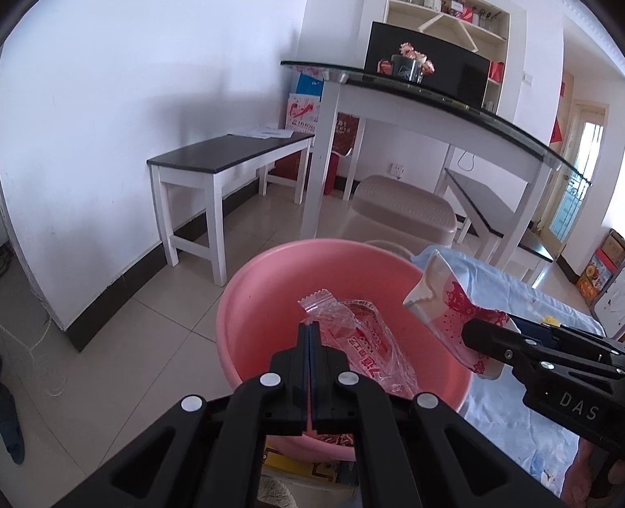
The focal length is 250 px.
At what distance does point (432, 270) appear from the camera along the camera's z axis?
0.475 feet

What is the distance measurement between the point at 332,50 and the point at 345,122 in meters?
0.583

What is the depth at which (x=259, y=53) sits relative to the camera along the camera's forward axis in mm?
1026

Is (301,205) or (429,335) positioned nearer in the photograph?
(429,335)

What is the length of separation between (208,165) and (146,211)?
1.071 feet

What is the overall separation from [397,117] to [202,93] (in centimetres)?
78.8

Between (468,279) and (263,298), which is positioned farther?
(468,279)

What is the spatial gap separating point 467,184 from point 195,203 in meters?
1.335

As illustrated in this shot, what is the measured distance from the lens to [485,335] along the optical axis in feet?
0.368

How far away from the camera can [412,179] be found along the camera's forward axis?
67.10 inches

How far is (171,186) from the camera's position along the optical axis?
853 mm

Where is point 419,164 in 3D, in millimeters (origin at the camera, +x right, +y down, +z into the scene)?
(770, -653, 1626)

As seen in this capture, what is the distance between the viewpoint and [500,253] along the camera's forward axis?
60.8 centimetres

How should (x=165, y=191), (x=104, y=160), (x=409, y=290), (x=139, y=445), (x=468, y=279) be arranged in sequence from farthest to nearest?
(x=165, y=191), (x=104, y=160), (x=468, y=279), (x=409, y=290), (x=139, y=445)

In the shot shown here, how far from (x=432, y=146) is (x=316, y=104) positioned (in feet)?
2.764

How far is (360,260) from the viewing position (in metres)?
0.286

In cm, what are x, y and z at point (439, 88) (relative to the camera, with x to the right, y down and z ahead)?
(72.0, -95.2, 107.8)

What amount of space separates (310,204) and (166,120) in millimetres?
621

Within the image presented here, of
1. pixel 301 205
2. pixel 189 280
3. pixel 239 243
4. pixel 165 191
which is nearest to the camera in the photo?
pixel 165 191

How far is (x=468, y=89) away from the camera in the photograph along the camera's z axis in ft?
3.353

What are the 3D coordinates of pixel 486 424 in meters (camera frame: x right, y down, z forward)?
(0.160, 0.152, 0.148)

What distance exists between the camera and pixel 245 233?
4.161ft

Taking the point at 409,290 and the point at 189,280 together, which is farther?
the point at 189,280
